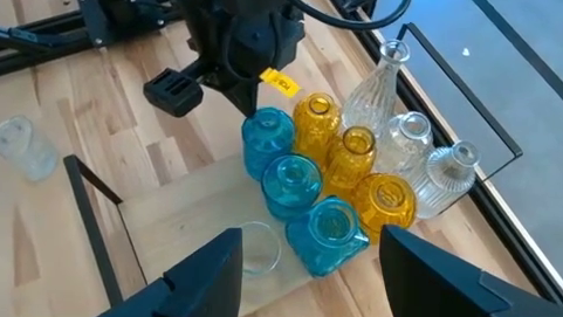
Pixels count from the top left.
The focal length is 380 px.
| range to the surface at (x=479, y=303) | 6.2 centimetres |
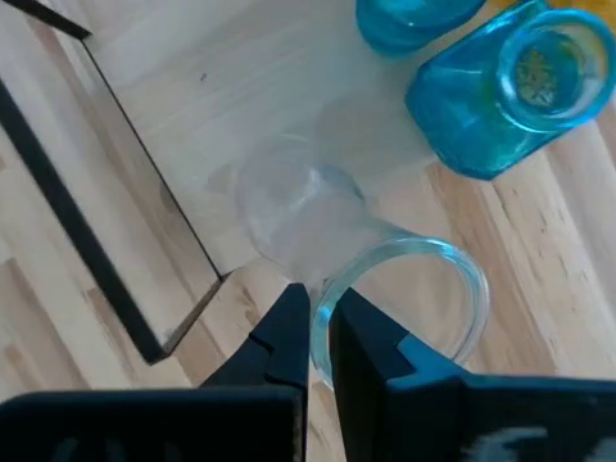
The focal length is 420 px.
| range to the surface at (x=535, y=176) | 34.9 centimetres |
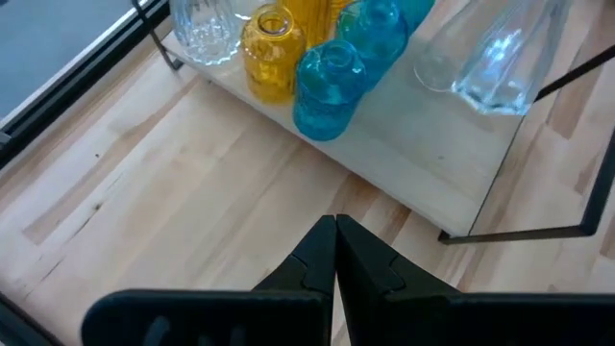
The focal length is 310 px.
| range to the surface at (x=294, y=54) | 27.5 centimetres |
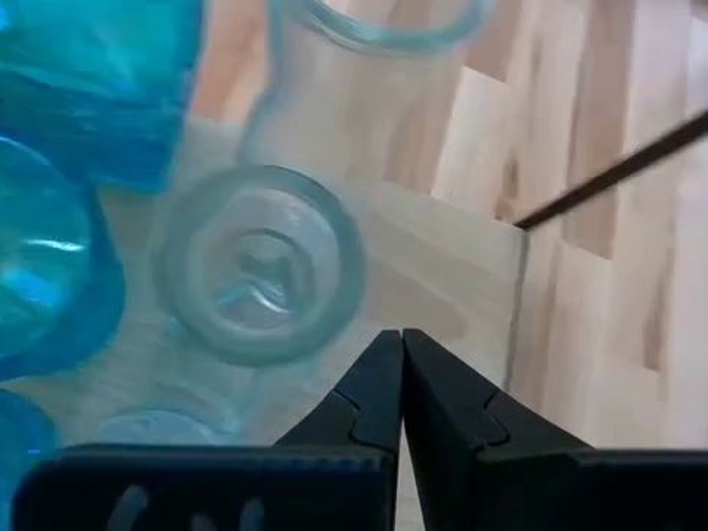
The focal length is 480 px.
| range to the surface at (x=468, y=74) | 33.1 centimetres |
